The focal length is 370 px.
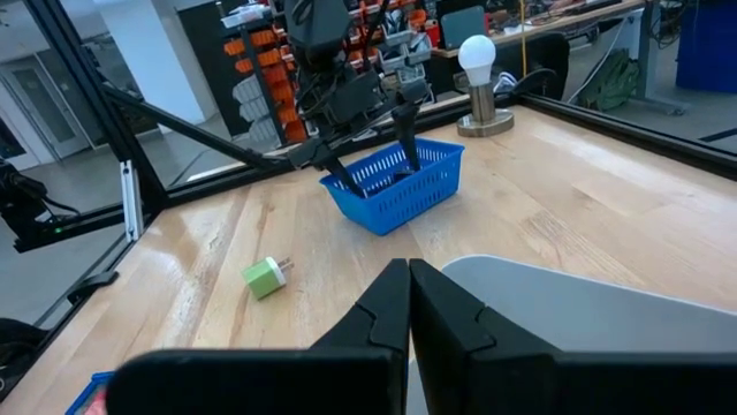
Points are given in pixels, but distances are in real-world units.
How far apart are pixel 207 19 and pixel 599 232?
3751 millimetres

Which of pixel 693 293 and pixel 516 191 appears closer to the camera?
pixel 693 293

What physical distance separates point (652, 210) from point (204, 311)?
45.2cm

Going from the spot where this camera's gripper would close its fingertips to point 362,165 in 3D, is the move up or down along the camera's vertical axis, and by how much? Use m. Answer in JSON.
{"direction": "up", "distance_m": 0.077}

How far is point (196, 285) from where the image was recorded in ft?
1.439

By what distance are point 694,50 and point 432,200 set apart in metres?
3.075

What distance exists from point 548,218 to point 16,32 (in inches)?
206.83

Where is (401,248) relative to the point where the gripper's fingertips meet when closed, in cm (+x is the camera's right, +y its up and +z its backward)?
(2.2, -2.3, -28.7)

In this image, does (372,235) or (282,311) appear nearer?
(282,311)

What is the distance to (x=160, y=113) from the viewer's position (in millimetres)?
660

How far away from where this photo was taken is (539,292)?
0.202 meters

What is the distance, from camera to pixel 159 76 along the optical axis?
4.159 meters

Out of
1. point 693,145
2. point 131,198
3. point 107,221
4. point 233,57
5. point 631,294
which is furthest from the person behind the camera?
point 233,57

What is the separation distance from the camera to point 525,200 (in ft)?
1.361

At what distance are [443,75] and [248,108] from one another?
1.352m

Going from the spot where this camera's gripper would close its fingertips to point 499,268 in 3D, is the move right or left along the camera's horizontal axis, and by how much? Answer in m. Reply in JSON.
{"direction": "right", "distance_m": 0.064}

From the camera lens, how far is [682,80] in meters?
2.595

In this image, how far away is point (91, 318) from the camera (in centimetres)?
43.4

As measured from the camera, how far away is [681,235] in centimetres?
30.6

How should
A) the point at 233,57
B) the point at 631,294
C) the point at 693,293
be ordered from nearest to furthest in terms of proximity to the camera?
the point at 631,294
the point at 693,293
the point at 233,57

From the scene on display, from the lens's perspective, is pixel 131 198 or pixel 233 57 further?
pixel 233 57

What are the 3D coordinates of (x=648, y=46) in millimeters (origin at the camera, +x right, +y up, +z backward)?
(1789, 1044, -2361)

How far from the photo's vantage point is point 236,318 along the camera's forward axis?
36.2 centimetres

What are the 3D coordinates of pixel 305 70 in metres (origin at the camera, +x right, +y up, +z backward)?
(-0.072, 0.153, -0.411)

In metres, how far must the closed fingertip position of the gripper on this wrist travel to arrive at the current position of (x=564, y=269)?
0.253

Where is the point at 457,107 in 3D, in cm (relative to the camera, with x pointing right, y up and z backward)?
(17.7, 20.5, -75.2)
